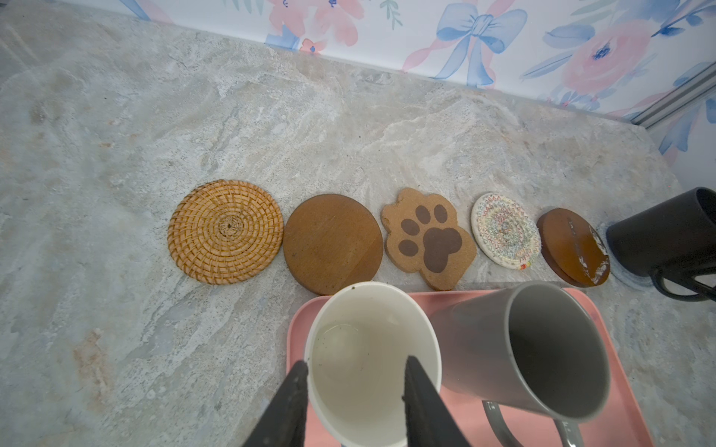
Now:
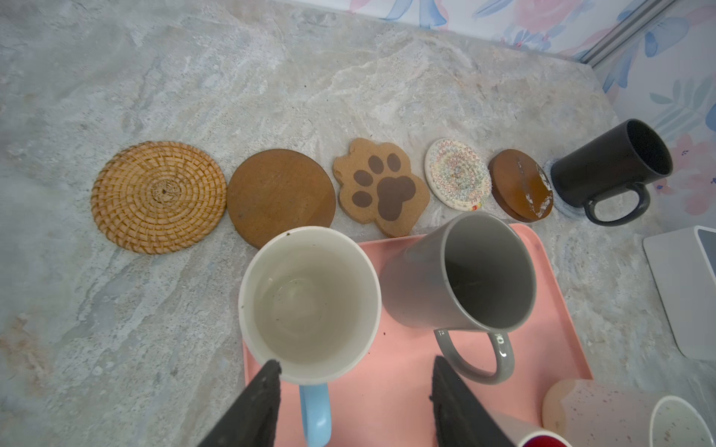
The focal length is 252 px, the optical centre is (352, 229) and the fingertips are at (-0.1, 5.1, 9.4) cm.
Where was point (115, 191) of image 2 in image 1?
[188, 222]
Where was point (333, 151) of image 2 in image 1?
[382, 198]
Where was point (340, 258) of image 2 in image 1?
[395, 313]
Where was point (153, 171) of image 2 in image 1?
[222, 206]
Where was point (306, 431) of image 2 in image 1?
out of view
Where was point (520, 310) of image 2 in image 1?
[593, 400]
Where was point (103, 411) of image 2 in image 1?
[150, 437]
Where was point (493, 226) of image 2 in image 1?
[560, 299]
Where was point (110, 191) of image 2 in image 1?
[184, 222]
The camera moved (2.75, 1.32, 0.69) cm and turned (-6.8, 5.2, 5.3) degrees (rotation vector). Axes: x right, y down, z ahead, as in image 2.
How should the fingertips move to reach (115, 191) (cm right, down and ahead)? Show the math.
Same point in image 1: (188, 222)
Lens distortion: small
With the camera's turn undone = (188, 222) rotated by (6.8, -5.2, -5.3) degrees = (151, 208)
Disparity in x = 151 - 115 = 36 px
Pixels from centre = 151 - 352 = -201 px
Depth = (focal length * move right - pixels from centre * move ahead) / disparity = (252 * 2.75 - (-201) * 0.69) / 36 = (693 - (-138.69)) / 36 = 831.69 / 36 = 23.1 cm
Right of the camera: about -21.8 cm
Down from the camera: about -3.3 cm
From the fingertips = (right, down, depth) - fingertips = (-21.8, -3.3, 23.1) - (-0.1, 5.1, 9.4) = (-21.7, -8.4, 13.7) cm
Between the fingers? no
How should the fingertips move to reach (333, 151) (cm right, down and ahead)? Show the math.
Same point in image 1: (382, 198)
Lens distortion: small
With the camera's turn undone = (382, 198) rotated by (6.8, -5.2, -5.3) degrees = (355, 166)
Disparity in x = 355 - 333 = 22 px
Pixels from centre = 355 - 352 = 3 px
Depth = (focal length * move right - pixels from centre * move ahead) / disparity = (252 * 2.75 - 3 * 0.69) / 22 = (693 - 2.07) / 22 = 690.93 / 22 = 31.4 cm
Right of the camera: about -2.4 cm
Down from the camera: about -9.1 cm
From the fingertips = (right, down, depth) - fingertips = (-2.4, -9.1, 31.4) - (-0.1, 5.1, 9.4) = (-2.3, -14.2, 22.0) cm
Between the fingers? no
